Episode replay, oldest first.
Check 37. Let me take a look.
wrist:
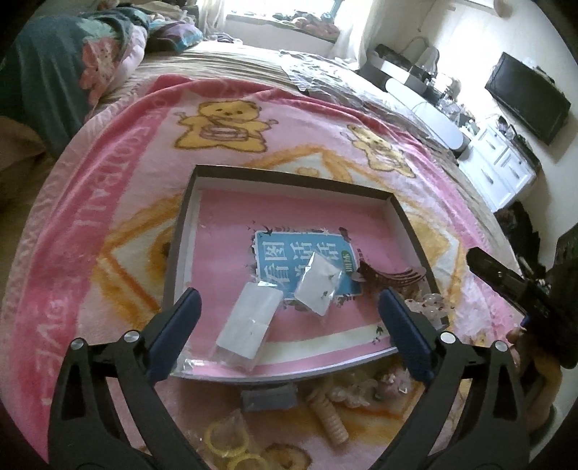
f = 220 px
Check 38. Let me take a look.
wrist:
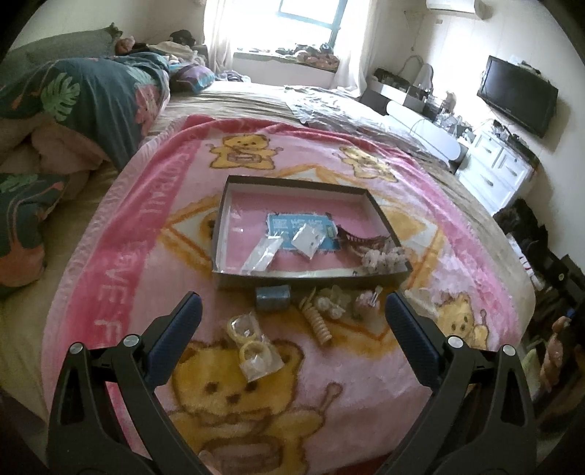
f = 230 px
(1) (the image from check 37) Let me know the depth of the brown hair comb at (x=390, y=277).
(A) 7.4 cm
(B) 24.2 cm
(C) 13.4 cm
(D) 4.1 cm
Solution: (B) 24.2 cm
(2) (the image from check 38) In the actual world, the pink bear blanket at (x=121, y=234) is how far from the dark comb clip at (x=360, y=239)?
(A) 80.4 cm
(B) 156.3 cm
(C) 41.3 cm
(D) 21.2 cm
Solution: (C) 41.3 cm
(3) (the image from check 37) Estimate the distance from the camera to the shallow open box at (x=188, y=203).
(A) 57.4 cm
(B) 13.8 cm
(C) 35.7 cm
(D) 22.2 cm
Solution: (D) 22.2 cm
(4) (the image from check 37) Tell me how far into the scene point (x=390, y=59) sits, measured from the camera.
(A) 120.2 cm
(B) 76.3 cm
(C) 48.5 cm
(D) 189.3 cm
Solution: (D) 189.3 cm
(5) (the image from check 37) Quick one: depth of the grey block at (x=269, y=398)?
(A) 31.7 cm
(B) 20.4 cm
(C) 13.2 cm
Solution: (C) 13.2 cm
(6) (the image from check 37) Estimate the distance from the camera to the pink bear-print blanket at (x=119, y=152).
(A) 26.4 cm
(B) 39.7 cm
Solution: (A) 26.4 cm
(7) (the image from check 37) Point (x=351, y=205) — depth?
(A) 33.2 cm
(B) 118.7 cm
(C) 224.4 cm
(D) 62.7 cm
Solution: (A) 33.2 cm
